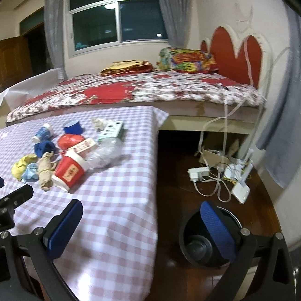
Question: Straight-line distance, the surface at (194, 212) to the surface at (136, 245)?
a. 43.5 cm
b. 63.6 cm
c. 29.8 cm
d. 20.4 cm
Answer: c.

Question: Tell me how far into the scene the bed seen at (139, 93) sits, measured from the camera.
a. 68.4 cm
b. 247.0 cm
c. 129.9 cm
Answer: a.

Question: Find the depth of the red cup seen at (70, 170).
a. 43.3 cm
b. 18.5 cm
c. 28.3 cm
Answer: c.

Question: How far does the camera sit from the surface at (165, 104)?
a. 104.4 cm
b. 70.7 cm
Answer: b.

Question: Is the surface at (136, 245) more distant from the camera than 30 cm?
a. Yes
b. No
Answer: b.

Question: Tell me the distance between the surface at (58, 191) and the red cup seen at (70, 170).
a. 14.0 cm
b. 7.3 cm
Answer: b.

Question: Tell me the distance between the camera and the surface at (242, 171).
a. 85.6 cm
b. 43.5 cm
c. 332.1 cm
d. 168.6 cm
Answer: a.

